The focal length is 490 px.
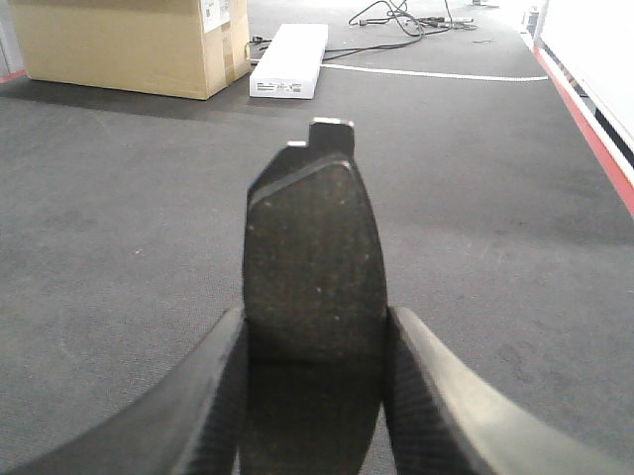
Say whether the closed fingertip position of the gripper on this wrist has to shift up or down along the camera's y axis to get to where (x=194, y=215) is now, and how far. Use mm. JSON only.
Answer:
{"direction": "up", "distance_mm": 40}

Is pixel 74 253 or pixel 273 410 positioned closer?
pixel 273 410

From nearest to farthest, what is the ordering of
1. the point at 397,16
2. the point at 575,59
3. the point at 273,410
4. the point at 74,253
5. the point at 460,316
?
the point at 273,410
the point at 460,316
the point at 74,253
the point at 575,59
the point at 397,16

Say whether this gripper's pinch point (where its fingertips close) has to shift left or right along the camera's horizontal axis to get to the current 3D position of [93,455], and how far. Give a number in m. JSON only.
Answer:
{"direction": "left", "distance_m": 0.028}

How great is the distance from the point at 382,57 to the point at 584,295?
1.028 meters

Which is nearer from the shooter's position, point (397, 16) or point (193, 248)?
point (193, 248)

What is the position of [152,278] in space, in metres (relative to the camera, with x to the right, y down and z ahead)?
(-0.183, 0.062, 0.544)

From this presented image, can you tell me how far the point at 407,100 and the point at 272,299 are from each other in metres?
1.026

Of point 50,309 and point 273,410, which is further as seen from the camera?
point 50,309

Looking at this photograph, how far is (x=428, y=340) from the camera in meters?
0.100

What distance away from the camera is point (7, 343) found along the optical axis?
46.0 centimetres

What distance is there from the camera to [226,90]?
1.115m

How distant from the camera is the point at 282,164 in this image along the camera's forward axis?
115 millimetres

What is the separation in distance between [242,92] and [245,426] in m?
1.050

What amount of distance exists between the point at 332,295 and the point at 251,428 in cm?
4.2

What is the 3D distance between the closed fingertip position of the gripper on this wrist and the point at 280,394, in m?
0.016

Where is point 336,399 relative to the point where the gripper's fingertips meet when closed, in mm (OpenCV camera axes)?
(5, 14, 3)

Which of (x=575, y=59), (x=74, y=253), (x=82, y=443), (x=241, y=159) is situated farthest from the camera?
(x=575, y=59)

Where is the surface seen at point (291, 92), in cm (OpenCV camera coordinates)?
(-5.6, -28.4, 106.9)

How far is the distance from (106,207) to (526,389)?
0.554 meters

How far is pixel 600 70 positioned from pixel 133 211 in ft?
3.198

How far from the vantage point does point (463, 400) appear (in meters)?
0.078

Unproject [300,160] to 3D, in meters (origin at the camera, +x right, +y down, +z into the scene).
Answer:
(-0.004, -0.014, 0.115)

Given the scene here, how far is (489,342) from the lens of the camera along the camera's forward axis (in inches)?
18.46

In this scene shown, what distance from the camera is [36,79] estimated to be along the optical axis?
1148 mm

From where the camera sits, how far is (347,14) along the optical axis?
197.6 cm

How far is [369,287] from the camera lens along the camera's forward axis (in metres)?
0.115
